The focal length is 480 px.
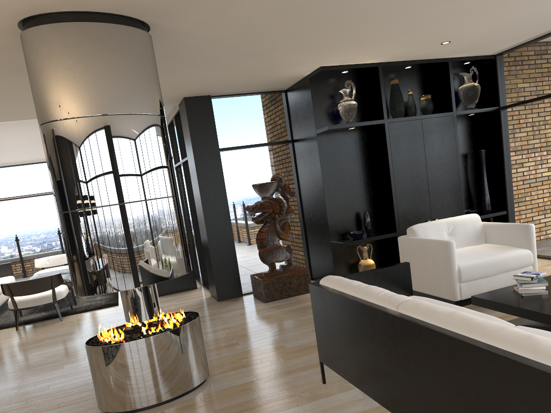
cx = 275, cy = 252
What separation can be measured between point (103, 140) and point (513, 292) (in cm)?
327

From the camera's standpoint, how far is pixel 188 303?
22.0ft

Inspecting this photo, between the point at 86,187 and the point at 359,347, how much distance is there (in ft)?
6.71

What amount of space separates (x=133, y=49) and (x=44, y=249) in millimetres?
10879

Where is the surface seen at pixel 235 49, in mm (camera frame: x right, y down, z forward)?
(-364, -1868, 4374)

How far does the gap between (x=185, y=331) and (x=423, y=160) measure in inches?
159

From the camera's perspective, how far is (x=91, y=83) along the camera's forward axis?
122 inches

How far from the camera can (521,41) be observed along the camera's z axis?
5.80 m

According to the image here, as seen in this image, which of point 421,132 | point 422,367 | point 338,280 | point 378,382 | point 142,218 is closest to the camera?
point 422,367

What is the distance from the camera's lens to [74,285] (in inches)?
131

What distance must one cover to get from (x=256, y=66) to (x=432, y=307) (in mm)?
3797

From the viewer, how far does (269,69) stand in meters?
5.31

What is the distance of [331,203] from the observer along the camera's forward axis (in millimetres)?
6115

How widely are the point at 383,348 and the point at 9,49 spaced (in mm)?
3419

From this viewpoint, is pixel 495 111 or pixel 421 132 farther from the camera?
pixel 495 111

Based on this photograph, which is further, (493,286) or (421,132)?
(421,132)

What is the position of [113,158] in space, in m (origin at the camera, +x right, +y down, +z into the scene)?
(-1.09, -0.63, 3.20)

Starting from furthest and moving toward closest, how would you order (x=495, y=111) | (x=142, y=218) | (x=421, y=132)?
(x=495, y=111) > (x=421, y=132) > (x=142, y=218)

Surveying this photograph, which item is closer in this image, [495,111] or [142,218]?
[142,218]

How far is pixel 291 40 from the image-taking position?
14.3ft

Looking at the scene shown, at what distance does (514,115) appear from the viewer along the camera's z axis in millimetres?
6289

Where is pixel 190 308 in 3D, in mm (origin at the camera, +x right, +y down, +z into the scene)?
(-1130, 760, 6332)

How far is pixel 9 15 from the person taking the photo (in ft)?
9.74
